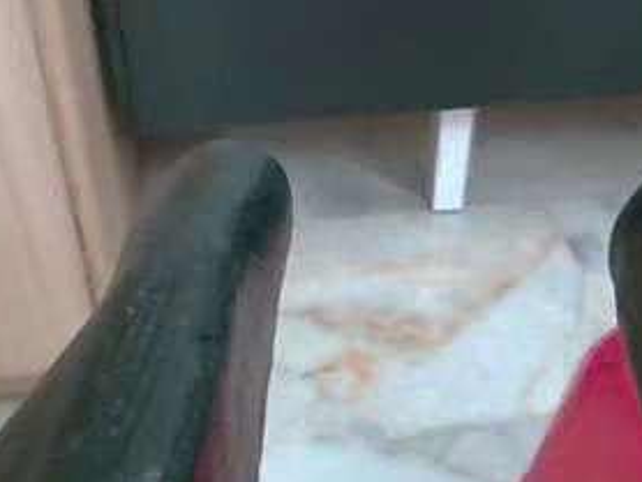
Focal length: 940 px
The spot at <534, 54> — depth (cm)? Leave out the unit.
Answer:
91.2
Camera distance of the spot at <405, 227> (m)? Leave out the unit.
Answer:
1.156
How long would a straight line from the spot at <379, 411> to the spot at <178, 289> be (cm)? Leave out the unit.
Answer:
88.6
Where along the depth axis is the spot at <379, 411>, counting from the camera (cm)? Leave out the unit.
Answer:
94.0
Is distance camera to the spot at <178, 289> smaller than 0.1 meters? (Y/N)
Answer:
Y
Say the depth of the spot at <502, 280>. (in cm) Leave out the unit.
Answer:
108.8
